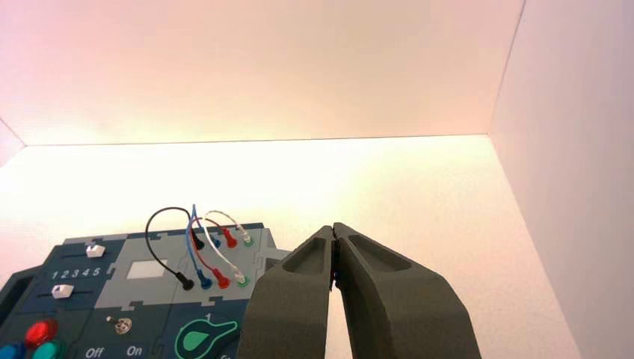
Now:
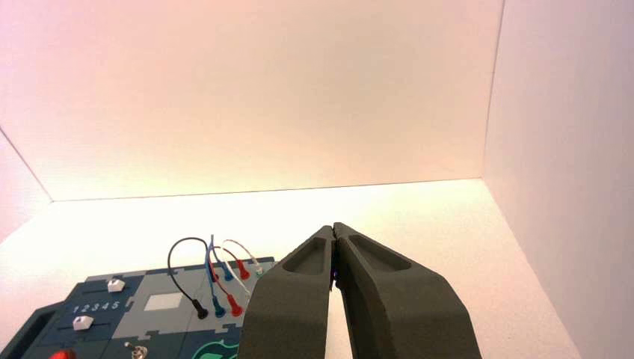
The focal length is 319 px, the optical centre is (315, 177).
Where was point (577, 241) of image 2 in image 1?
[590, 222]
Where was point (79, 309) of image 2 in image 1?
[58, 275]
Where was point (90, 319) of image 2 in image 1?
[70, 287]
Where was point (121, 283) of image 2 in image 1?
[101, 249]
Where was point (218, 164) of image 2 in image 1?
[203, 111]
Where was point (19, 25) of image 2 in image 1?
out of view
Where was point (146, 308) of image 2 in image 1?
[129, 276]
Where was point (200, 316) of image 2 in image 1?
[185, 287]
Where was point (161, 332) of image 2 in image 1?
[145, 303]
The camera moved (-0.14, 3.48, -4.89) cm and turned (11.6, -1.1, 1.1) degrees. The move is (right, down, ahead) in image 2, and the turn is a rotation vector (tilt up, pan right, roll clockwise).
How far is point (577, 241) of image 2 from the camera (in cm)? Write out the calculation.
Same point in image 1: (590, 222)
Lens distortion: small
With the camera's turn undone = (590, 222) rotated by (-11.6, 1.1, -1.1) degrees = (617, 286)
Disparity in y = 286 - 241 = 45 px
Pixels from centre = 286 - 177 = 109 px
Depth = (focal length · move down - pixels from centre · move ahead) / disparity = (319 · 3.48 - 109 · (-4.89)) / 45 = (1110.12 - (-533.01)) / 45 = 1643.13 / 45 = 36.5 cm
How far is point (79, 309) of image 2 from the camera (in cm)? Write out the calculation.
Same point in image 1: (58, 275)
Lens distortion: small
With the camera's turn undone = (58, 275) rotated by (-11.6, 1.1, -1.1) degrees = (48, 355)
Disparity in y = 355 - 309 = 46 px
Pixels from centre = 355 - 177 = 178 px
Depth = (focal length · move down - pixels from centre · move ahead) / disparity = (319 · 3.48 - 178 · (-4.89)) / 46 = (1110.12 - (-870.42)) / 46 = 1980.54 / 46 = 43.1 cm
